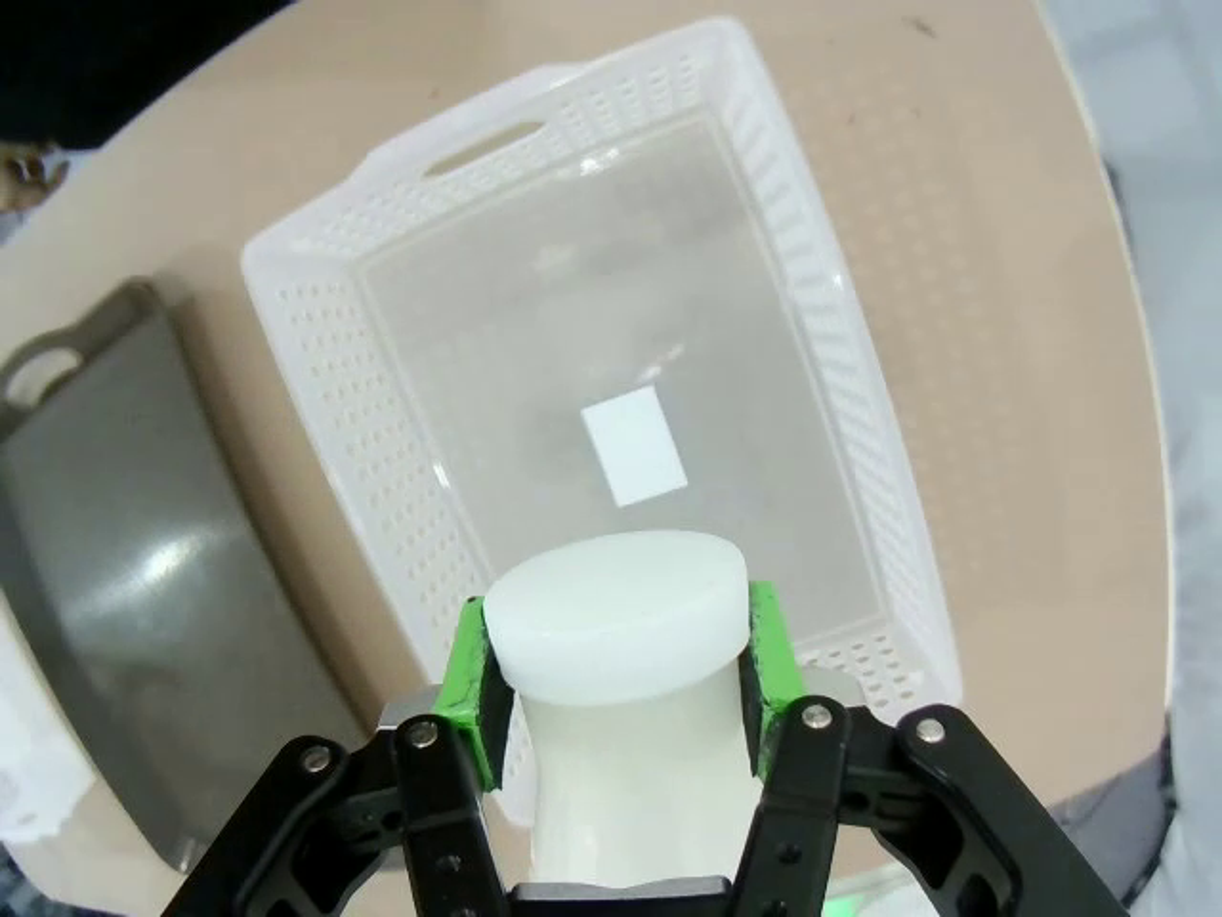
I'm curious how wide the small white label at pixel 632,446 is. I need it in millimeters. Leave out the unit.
36
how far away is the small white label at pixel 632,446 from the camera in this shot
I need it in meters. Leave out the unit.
0.322
